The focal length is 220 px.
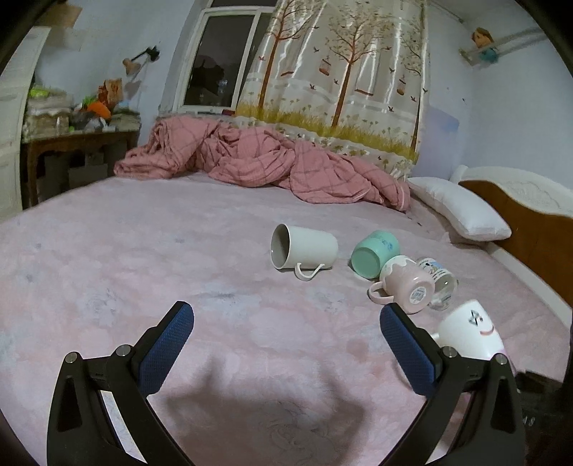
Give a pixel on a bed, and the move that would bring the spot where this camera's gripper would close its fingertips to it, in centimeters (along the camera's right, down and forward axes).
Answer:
(179, 251), offset (-19.4, -1.3, 23.8)

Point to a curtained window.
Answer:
(218, 61)

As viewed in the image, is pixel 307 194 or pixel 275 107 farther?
pixel 275 107

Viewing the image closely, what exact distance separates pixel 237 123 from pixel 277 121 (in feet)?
0.770

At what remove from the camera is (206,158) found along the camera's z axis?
976 mm

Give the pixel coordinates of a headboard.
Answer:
[526, 207]

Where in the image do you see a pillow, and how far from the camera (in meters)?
(462, 209), 0.746 meters

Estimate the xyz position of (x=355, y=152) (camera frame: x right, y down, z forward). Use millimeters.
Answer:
(429, -532, 1226)

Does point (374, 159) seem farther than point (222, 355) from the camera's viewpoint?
Yes

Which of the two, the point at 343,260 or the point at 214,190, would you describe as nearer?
the point at 343,260

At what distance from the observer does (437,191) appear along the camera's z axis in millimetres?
930

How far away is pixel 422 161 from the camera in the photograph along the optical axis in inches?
48.56

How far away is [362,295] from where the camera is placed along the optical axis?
36.8 centimetres

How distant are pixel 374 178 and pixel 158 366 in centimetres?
123.8

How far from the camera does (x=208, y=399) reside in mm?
148

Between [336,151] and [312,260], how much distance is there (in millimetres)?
1068

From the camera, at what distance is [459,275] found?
1.706 ft

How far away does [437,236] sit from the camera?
34.52 inches

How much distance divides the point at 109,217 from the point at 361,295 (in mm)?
592

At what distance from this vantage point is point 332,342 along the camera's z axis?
25.3 cm

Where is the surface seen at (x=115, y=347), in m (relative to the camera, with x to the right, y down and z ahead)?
(-0.179, 0.114, 0.159)

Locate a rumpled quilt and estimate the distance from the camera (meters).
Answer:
(258, 164), 0.932 meters
